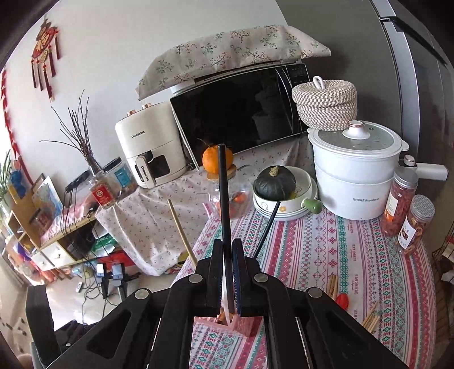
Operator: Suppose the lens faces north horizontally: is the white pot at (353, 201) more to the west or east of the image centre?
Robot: east
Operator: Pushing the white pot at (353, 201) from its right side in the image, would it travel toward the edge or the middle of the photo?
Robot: the middle
